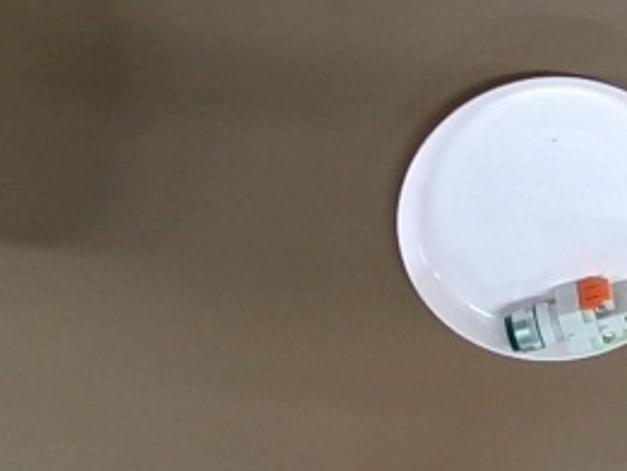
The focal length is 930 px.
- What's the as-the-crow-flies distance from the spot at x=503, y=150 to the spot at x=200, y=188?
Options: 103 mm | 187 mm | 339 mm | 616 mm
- 187 mm
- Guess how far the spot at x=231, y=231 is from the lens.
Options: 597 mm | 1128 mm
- 597 mm
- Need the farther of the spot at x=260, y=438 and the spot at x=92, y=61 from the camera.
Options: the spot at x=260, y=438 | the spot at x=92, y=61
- the spot at x=260, y=438
